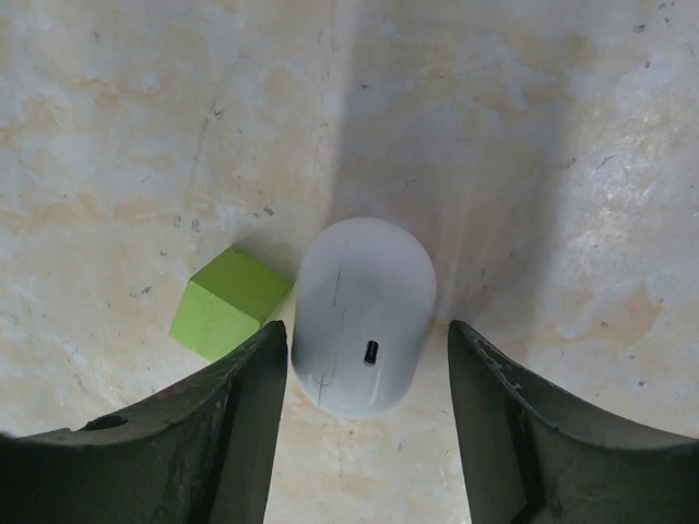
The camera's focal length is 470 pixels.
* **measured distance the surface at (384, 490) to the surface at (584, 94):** 163 mm
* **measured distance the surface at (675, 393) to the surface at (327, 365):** 106 mm
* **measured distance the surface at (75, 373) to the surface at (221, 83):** 153 mm
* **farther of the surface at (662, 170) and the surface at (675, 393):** the surface at (675, 393)
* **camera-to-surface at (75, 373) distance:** 216 mm
